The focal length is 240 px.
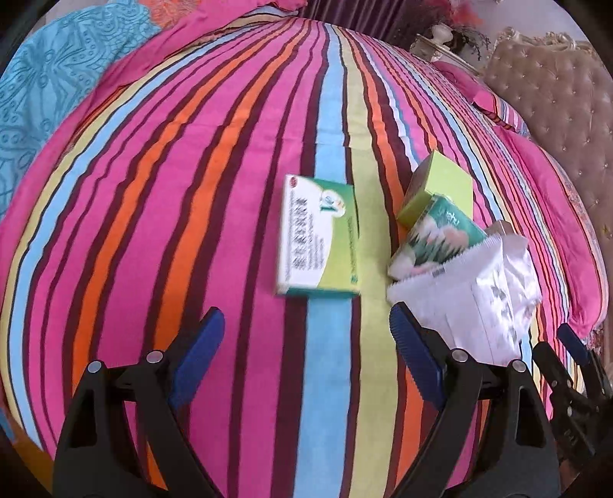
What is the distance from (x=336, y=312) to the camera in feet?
0.495

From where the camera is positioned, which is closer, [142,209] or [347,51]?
[142,209]

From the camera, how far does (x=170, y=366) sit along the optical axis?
0.205 feet

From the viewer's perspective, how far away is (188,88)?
0.233 meters

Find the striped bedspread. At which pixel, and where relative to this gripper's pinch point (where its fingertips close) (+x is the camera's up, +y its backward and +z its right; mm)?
(153, 230), offset (48, -15, -111)

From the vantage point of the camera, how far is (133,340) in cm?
11.1

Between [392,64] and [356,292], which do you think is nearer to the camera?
[356,292]

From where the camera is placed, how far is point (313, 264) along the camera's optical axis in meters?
0.137

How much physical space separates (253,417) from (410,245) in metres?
0.154

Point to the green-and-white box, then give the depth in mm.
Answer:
[318, 237], 145 mm

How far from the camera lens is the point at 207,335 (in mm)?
87

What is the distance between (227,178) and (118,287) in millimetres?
120

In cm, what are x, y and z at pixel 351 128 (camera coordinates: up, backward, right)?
(14.5, -25.4, 5.5)

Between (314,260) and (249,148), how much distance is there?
131 mm

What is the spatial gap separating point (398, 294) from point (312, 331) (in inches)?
2.65

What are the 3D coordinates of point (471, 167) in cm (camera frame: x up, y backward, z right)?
(13.7, -30.9, 27.8)

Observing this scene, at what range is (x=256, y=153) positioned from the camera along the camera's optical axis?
199 millimetres

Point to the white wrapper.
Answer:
[479, 298]

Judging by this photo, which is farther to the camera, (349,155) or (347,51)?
(347,51)

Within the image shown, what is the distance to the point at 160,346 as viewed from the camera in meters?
0.115
